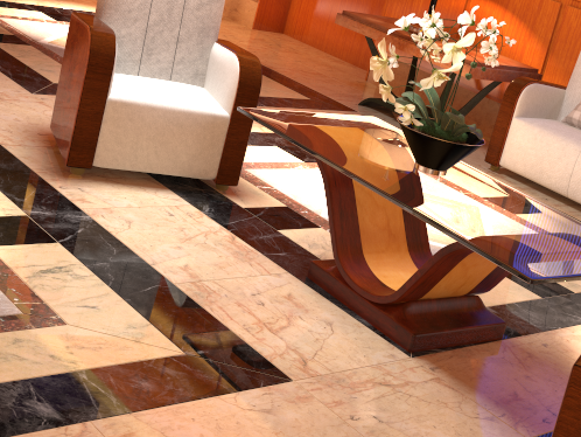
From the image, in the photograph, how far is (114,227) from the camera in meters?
3.92

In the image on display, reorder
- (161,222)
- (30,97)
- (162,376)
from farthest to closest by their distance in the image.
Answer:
1. (30,97)
2. (161,222)
3. (162,376)

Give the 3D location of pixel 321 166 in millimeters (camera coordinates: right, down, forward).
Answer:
(113, -190, 3812)

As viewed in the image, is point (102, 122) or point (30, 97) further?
point (30, 97)

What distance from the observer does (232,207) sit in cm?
443

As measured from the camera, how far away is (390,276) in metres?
3.80

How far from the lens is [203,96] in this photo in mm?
4555

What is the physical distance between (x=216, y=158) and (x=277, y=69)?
10.5 ft

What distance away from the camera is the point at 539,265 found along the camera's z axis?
3.02m

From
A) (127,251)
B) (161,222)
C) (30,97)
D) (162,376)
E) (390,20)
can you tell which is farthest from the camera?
(390,20)

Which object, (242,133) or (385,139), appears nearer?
(385,139)

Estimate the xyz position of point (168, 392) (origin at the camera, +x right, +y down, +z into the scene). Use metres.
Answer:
(-0.32, 0.46, 2.89)

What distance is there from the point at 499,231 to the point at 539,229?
8.2 inches

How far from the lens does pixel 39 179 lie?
4.21 meters

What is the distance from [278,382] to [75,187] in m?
1.53

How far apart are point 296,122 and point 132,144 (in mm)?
752

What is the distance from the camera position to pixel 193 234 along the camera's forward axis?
159 inches

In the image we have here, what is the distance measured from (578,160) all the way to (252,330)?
293 cm

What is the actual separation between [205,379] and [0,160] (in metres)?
1.75

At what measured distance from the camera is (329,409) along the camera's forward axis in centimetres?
299

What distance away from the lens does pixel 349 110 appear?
22.4 ft

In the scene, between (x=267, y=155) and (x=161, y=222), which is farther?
(x=267, y=155)

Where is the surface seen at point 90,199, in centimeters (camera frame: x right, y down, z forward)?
(-77, -8, 414)
